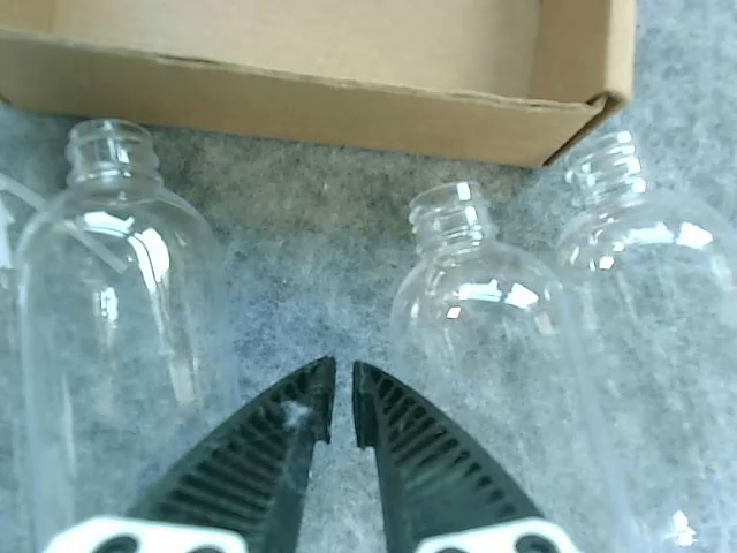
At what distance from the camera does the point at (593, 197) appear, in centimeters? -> 14.8
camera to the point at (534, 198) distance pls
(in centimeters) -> 14.8
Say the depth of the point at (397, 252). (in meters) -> 0.143
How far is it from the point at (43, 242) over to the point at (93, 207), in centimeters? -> 1.6
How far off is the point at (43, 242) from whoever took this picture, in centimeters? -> 13.5
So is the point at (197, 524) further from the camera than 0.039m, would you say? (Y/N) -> Y
